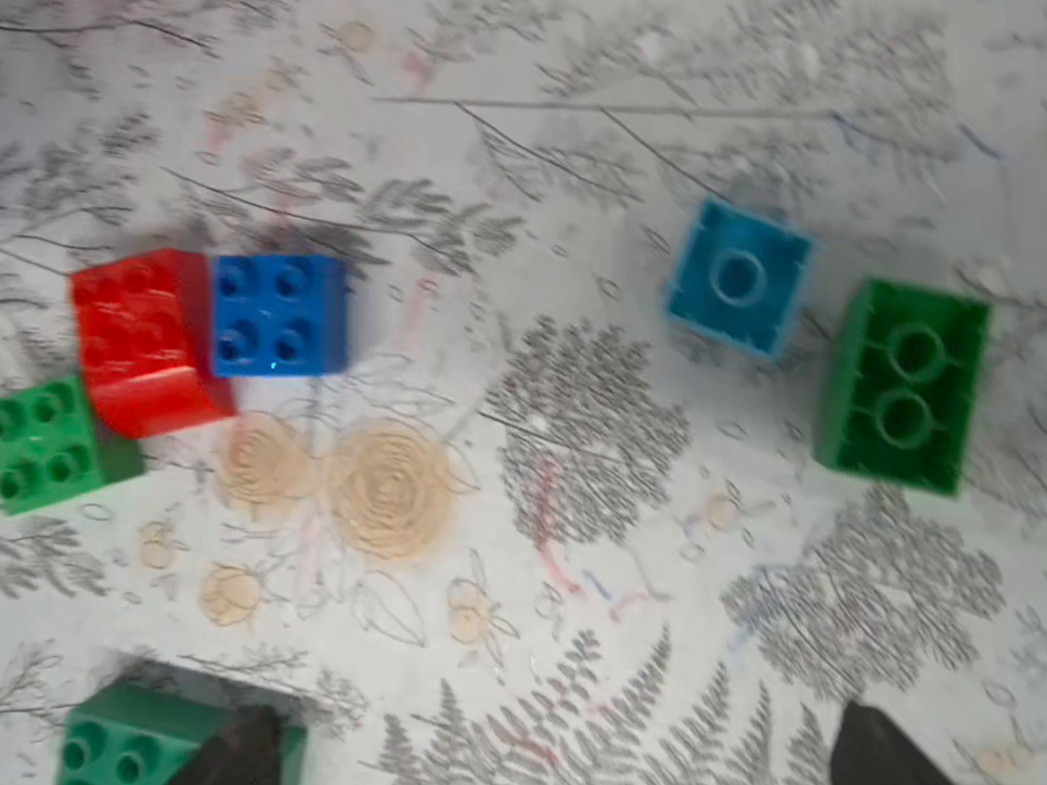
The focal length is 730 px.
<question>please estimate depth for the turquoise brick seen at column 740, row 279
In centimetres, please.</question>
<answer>18.9 cm</answer>
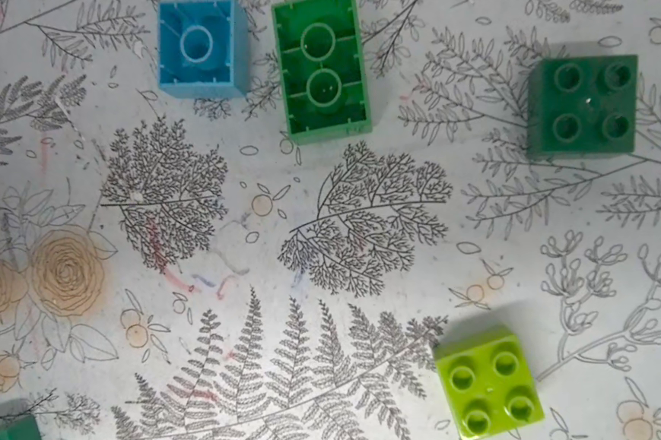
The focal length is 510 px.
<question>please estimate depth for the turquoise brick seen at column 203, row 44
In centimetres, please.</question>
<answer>20.5 cm</answer>
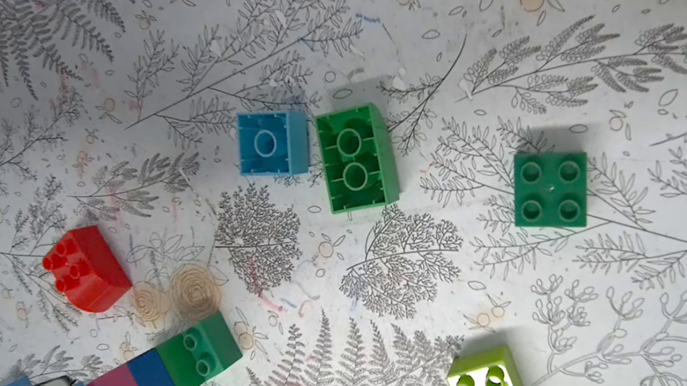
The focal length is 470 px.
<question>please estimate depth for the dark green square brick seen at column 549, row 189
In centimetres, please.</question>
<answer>21.0 cm</answer>
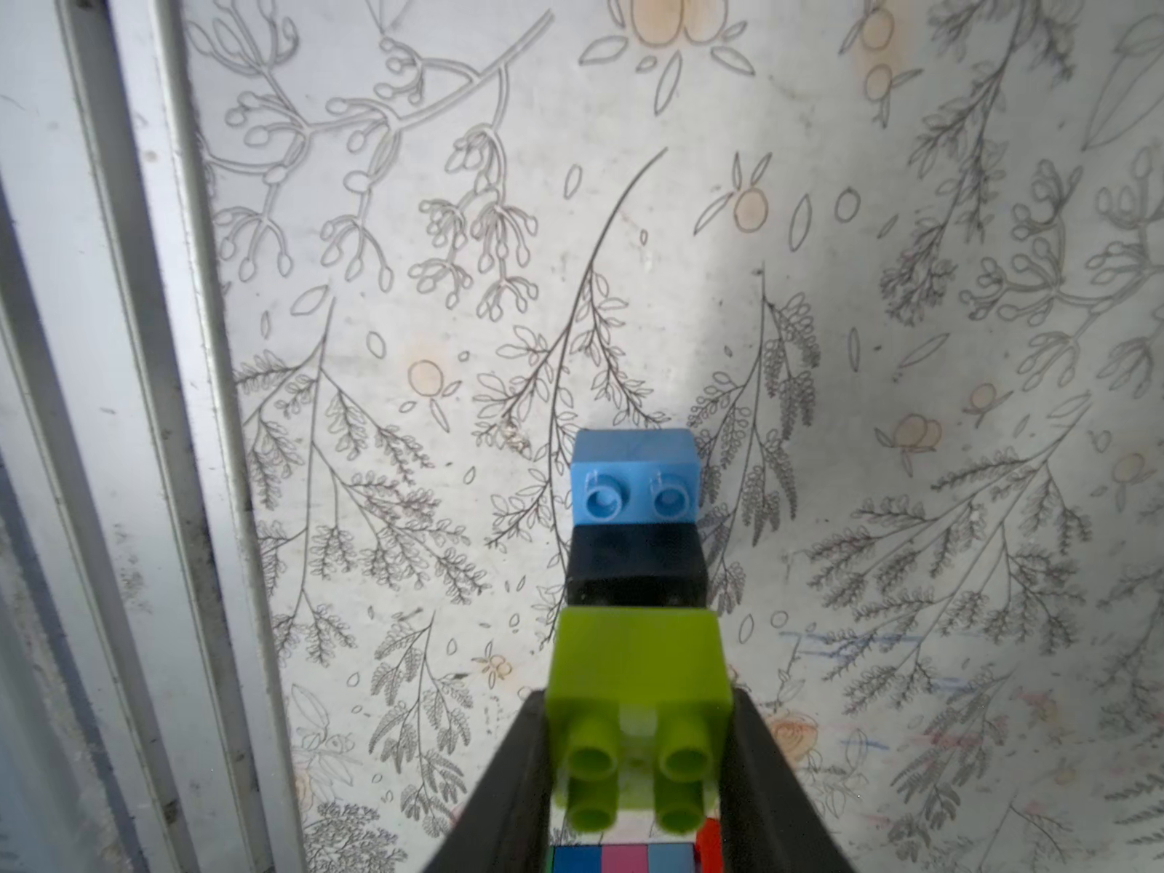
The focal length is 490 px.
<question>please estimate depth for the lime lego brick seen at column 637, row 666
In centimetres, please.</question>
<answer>9.0 cm</answer>
